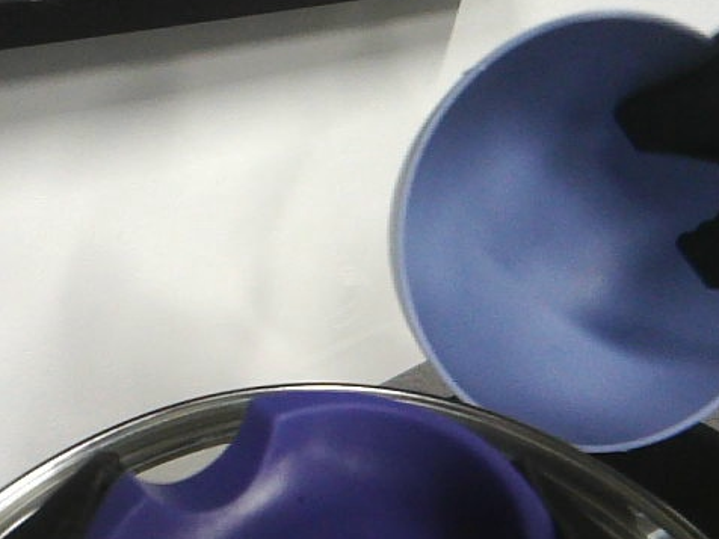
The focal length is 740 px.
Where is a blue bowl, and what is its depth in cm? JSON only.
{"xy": [556, 304], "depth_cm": 32.0}
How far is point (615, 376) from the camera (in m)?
0.296
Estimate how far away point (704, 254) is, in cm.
22.9
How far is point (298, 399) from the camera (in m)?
0.109
